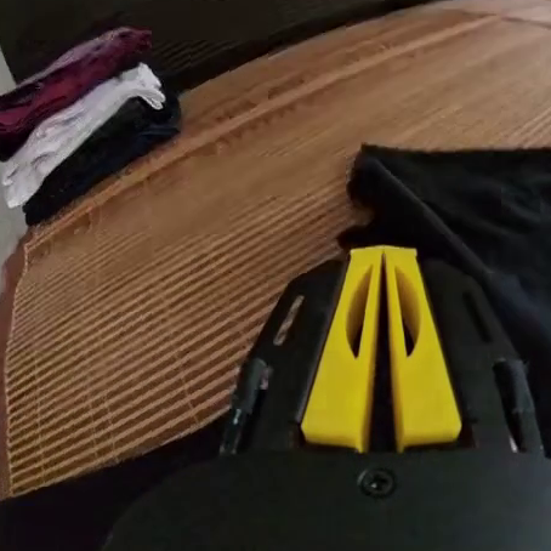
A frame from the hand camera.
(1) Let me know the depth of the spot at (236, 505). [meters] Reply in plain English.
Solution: The distance from the camera to the spot at (236, 505) is 0.051 m.
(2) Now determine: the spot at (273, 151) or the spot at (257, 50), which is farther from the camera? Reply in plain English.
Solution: Of the spot at (273, 151) and the spot at (257, 50), the more remote from the camera is the spot at (257, 50).
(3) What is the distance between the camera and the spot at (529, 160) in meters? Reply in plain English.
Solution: Relative to the camera, the spot at (529, 160) sits at a depth of 0.277 m.
